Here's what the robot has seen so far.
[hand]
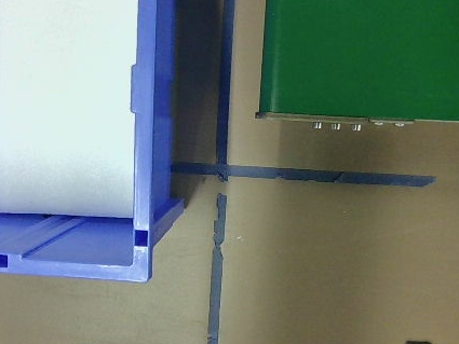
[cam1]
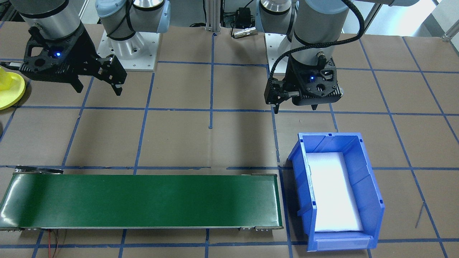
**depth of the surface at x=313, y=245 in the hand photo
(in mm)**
Roughly 447mm.

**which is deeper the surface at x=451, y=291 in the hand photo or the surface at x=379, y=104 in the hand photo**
The surface at x=451, y=291 in the hand photo is farther.

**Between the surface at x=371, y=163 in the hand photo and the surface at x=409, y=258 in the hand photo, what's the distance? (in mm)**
The distance is about 90mm.

